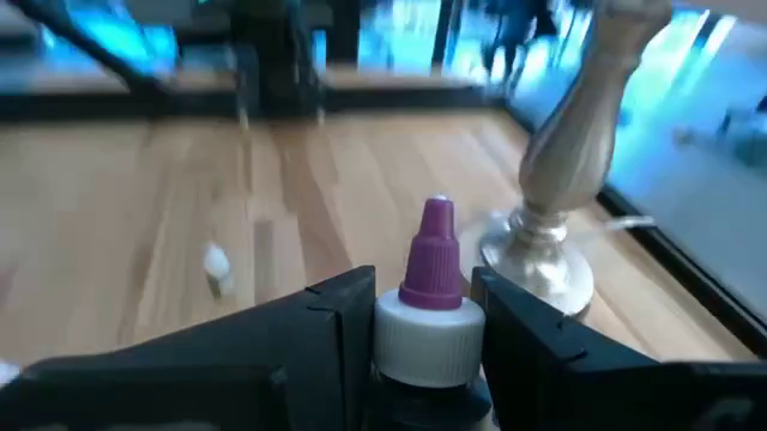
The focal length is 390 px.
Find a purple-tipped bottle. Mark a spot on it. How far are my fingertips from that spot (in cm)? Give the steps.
Where the fingertips would meet: pixel (429, 282), depth ≈ 10.9 cm
Purple-tipped bottle: pixel (429, 321), depth ≈ 8.0 cm
Forward = object depth - fingertip depth = 8.0 - 10.9 = -2.9 cm
Right of the fingertips ≈ -0.3 cm
Down from the fingertips ≈ 0.3 cm
Distance = sqrt(forward^2 + right^2 + down^2) = sqrt((-2.9)^2 + (-0.3)^2 + 0.3^2) = 2.9 cm
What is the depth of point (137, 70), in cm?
48.2
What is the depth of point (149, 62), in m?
0.60
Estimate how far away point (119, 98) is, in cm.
50.4
